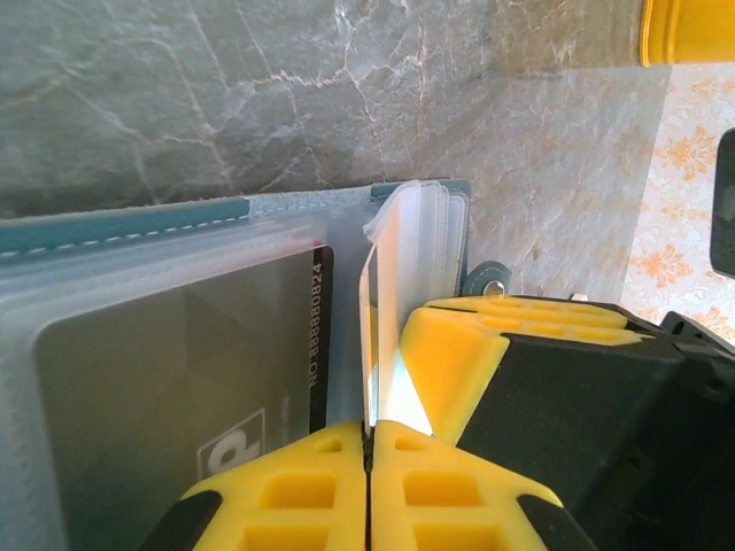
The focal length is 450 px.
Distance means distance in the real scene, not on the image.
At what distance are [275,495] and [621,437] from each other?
0.269 feet

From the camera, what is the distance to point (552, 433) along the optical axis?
109 mm

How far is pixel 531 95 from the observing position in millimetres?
195

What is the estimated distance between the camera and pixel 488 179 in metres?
0.181

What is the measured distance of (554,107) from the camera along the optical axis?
0.722 feet

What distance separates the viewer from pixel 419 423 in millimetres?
132

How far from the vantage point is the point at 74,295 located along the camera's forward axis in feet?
0.223

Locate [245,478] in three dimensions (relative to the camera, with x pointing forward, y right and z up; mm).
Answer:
(67, -17, -30)

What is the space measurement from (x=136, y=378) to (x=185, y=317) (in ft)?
0.043

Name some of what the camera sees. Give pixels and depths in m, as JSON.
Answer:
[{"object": "dark grey card", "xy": [173, 380], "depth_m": 0.081}, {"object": "thin pale sheet", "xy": [385, 299], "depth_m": 0.127}]

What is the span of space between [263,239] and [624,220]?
45.7 cm

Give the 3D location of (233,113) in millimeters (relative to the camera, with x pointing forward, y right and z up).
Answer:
(86, -25, 31)

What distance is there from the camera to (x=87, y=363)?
6.9 cm

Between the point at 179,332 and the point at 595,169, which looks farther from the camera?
the point at 595,169

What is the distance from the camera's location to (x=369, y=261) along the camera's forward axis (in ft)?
0.358

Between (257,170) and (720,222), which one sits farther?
(720,222)

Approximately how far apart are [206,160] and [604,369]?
9.7cm
